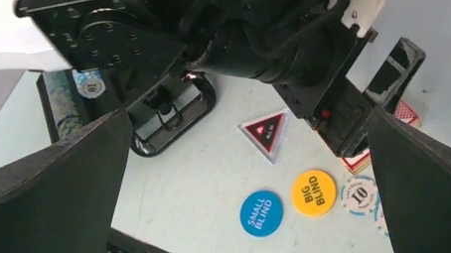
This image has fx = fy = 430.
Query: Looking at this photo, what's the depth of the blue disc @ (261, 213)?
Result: Somewhere near 18.6 inches.
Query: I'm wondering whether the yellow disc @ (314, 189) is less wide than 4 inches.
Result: Yes.
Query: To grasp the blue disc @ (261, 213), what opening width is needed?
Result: I'd put it at 1.9 inches.
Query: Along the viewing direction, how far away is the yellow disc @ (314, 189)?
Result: Looks like 18.2 inches.
